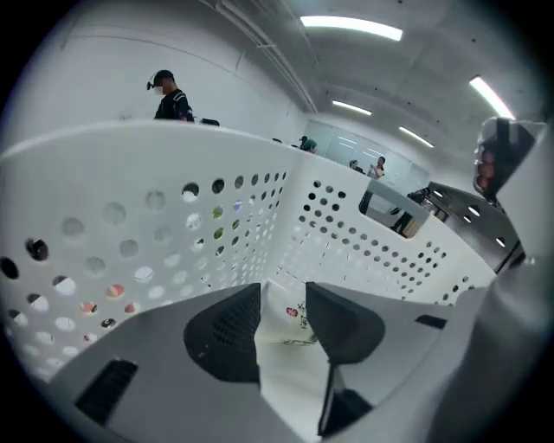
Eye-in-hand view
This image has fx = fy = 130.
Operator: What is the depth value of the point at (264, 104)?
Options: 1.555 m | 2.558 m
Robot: 2.558 m
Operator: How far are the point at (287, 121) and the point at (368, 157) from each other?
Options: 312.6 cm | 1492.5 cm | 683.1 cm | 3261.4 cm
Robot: 312.6 cm
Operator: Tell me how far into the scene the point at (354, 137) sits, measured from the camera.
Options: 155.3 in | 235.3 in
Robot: 155.3 in
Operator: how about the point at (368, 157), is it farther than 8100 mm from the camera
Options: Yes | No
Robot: No
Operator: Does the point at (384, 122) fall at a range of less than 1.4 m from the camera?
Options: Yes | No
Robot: No
